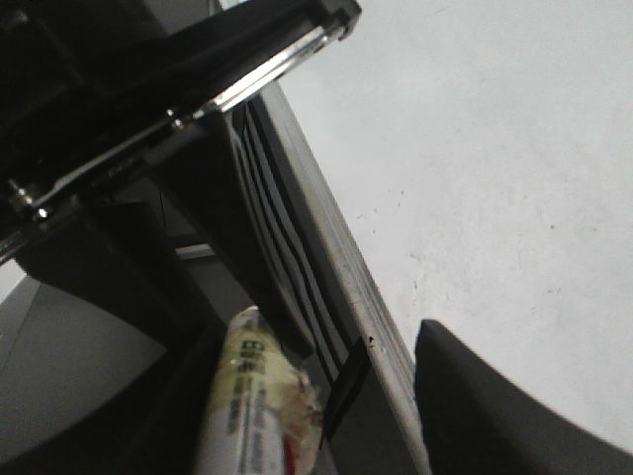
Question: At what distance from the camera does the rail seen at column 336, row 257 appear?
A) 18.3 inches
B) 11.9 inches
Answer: B) 11.9 inches

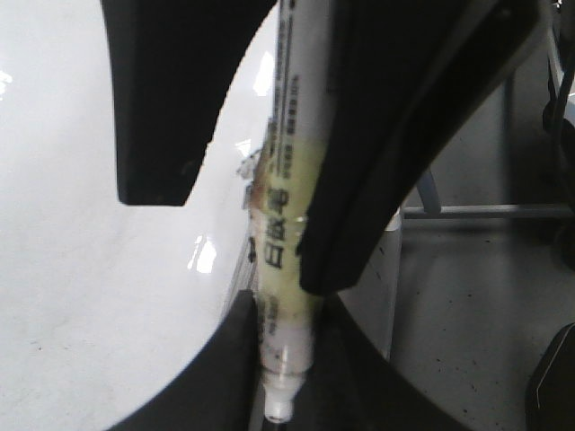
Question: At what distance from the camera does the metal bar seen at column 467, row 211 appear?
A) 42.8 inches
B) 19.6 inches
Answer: A) 42.8 inches

